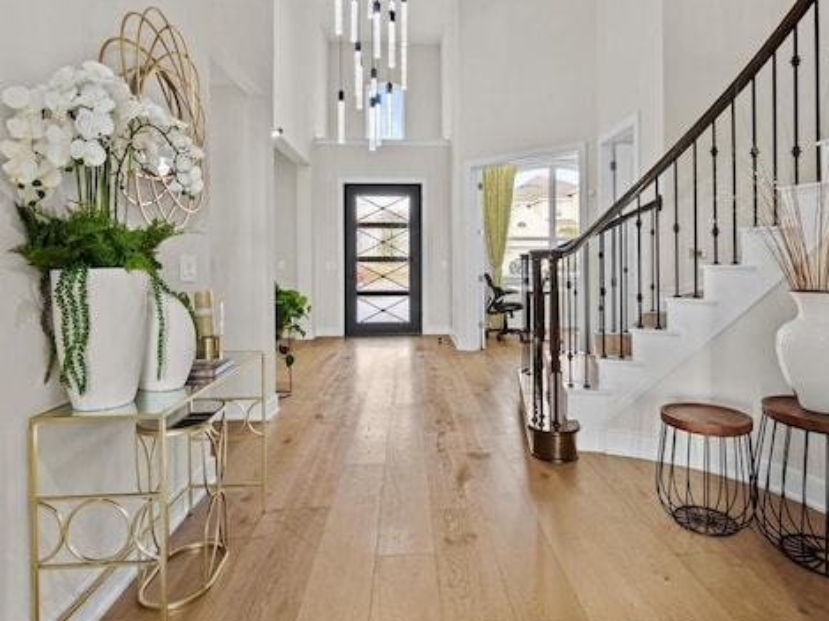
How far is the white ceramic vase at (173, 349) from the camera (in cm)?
176.5
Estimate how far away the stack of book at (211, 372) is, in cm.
200.4
